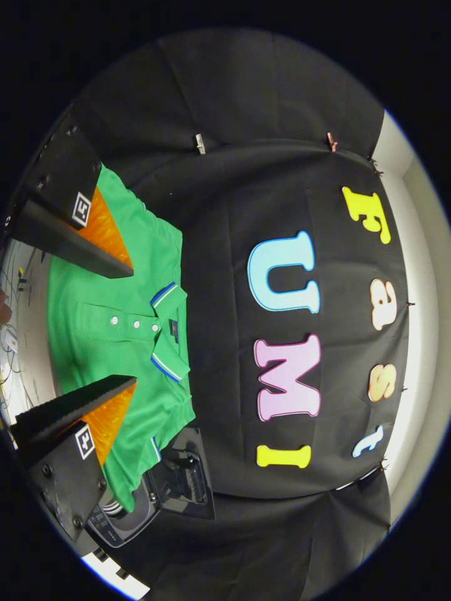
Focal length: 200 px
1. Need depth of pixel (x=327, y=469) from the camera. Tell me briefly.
Pixel (x=327, y=469) has a depth from the camera of 0.655 metres.
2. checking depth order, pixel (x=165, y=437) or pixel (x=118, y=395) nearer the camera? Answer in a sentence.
Of the two, pixel (x=165, y=437) and pixel (x=118, y=395), the one nearest the camera is pixel (x=118, y=395).
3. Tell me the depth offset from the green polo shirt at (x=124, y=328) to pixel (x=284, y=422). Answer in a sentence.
The camera's distance to pixel (x=284, y=422) is greater than its distance to the green polo shirt at (x=124, y=328) by 0.551 metres.
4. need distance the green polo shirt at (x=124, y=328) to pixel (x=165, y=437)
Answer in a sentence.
In the real scene, the green polo shirt at (x=124, y=328) and pixel (x=165, y=437) are separated by 0.173 metres, point to point.
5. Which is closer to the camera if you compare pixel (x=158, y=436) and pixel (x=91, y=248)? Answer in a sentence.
The nearer to the camera, of pixel (x=158, y=436) and pixel (x=91, y=248), is pixel (x=91, y=248).
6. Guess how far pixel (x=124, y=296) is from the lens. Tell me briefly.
The camera is separated from pixel (x=124, y=296) by 0.216 metres.
